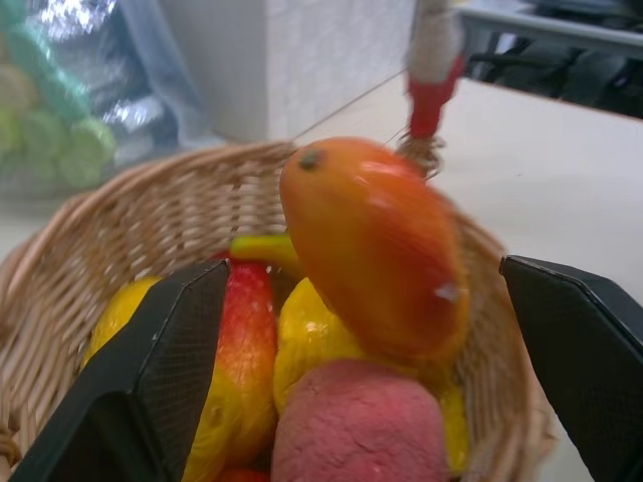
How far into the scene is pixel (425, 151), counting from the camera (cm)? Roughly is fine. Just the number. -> 19
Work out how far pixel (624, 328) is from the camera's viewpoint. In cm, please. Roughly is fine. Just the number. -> 6
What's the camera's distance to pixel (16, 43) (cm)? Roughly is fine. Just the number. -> 29
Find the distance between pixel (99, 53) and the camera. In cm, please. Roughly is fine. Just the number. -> 29
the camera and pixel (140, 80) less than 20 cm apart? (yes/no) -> No.
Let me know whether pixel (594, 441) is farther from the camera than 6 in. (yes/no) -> No.
